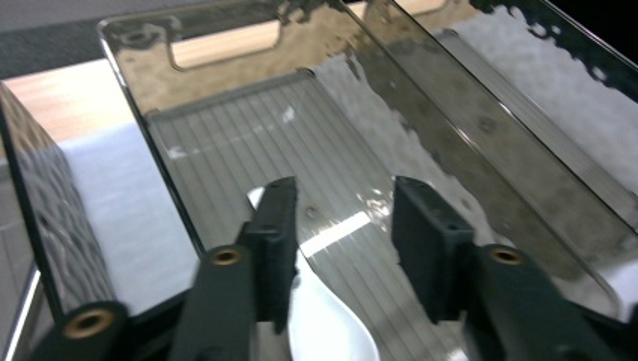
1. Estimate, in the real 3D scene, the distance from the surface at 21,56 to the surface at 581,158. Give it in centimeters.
The distance is about 150 cm.
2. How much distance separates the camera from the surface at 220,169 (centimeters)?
23 cm or so.
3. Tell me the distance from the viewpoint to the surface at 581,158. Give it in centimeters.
Roughly 30 cm.
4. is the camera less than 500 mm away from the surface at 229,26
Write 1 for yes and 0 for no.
1
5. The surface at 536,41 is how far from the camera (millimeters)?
Approximately 306 mm.
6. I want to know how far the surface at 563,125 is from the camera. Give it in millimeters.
About 313 mm.
